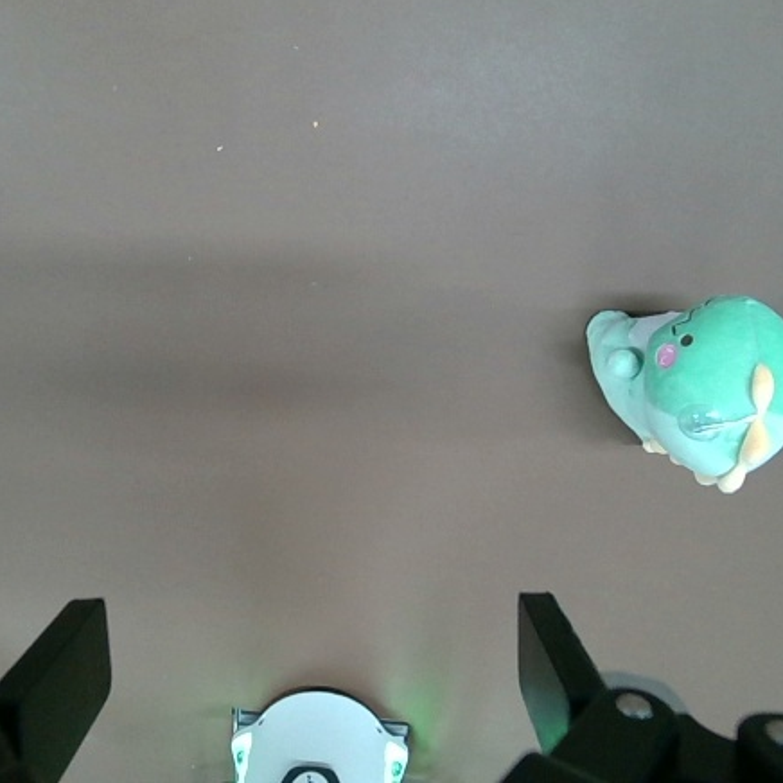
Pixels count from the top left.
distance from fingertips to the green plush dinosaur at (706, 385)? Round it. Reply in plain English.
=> Measured at the fingertips, my distance to the green plush dinosaur at (706, 385) is 37 cm.
